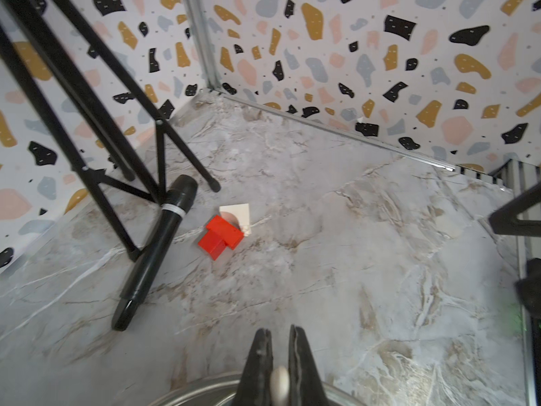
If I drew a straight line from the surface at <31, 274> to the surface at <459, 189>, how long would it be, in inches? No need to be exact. It comes to 29 inches.
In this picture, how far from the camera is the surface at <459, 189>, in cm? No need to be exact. Approximately 41 centimeters.
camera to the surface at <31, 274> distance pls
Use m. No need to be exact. Looks like 0.37 meters.
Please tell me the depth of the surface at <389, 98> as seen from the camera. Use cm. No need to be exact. Approximately 48 centimeters.
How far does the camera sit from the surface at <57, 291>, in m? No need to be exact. The surface at <57, 291> sits about 0.35 meters away.
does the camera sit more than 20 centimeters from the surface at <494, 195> yes
